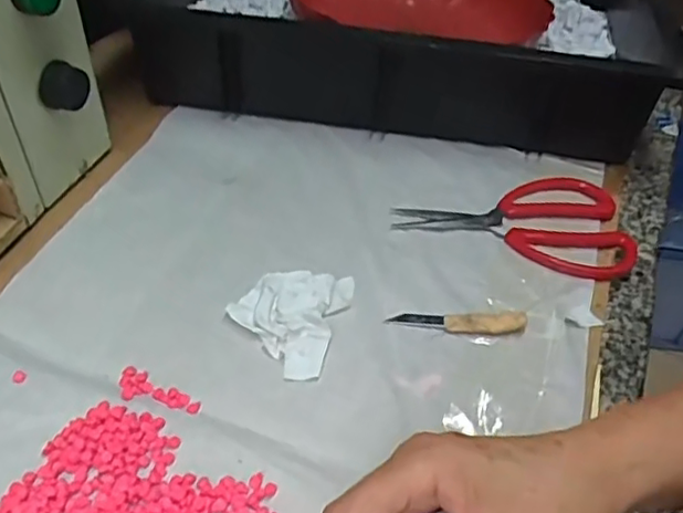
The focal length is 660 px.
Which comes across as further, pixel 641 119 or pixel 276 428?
pixel 641 119

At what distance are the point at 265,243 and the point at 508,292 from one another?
0.553ft

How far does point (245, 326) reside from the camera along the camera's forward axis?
40.2 centimetres

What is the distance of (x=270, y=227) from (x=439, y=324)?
0.145 meters

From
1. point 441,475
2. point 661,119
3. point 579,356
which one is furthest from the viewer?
point 661,119

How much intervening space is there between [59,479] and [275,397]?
0.383 feet

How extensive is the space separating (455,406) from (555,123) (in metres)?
0.271

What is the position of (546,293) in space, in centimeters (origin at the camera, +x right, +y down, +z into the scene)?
(13.5, 2.4, 43.6)

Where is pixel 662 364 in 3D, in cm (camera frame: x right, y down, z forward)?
(68.6, 23.0, 141.1)

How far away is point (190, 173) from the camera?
0.519 m

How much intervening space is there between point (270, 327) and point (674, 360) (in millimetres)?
1282

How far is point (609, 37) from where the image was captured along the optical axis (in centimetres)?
67.9

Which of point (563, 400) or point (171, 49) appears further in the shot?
point (171, 49)

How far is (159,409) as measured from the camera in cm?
36.6

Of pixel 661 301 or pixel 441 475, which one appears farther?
pixel 661 301

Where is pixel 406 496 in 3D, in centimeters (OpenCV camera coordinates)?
(2.5, 9.3, 25.4)

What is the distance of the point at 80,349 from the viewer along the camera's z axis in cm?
39.5

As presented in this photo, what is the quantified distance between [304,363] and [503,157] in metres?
0.269

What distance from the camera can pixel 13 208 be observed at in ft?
1.437

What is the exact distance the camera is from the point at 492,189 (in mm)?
521

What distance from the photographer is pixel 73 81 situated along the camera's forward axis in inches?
17.58

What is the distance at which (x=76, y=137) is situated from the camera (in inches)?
19.04

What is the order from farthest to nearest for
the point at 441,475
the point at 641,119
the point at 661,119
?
the point at 661,119 → the point at 641,119 → the point at 441,475
